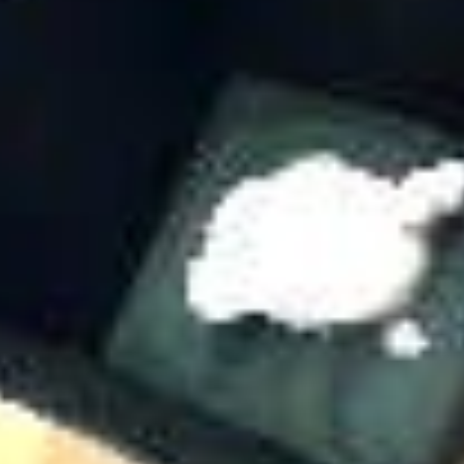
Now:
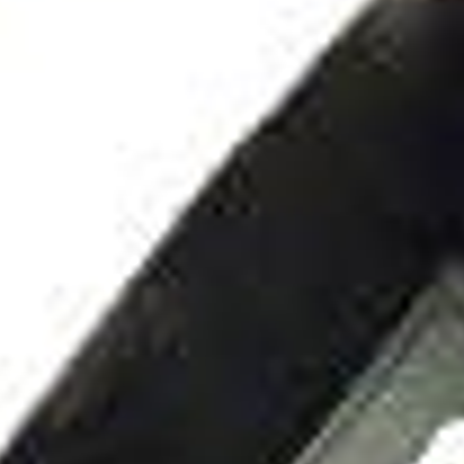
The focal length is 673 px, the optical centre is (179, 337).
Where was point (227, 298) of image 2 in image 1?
out of view
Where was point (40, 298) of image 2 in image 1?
out of view
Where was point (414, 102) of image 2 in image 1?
out of view
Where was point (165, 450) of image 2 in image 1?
out of view
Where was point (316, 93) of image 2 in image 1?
out of view
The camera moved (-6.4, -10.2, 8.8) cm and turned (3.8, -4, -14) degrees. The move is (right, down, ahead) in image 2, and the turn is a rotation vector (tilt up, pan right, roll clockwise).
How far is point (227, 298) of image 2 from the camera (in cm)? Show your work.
Match in image 1: out of view, so can't triangulate
Estimated depth ≈ 27.5 cm
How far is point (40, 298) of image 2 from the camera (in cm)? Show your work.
Match in image 1: out of view, so can't triangulate
Estimated depth ≈ 60.7 cm
